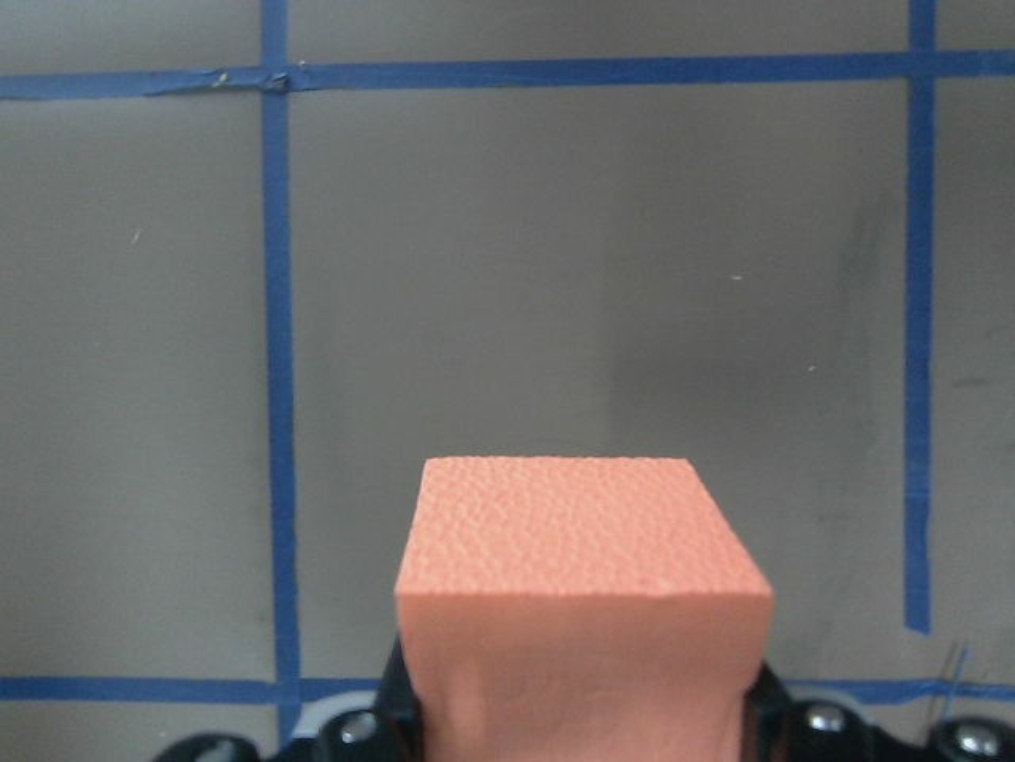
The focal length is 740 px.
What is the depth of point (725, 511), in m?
0.28
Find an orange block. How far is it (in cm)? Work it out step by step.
Position in the image: (582, 602)
Edge pixels: (398, 609), (771, 609)
Span in pixels = 771 - 398 = 373 px
Real span: about 6.0 cm
Distance from the camera = focal length * real span / span in pixels = 740 * 6.0 / 373 = 11.9 cm
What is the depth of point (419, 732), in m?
0.11
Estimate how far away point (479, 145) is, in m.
0.28
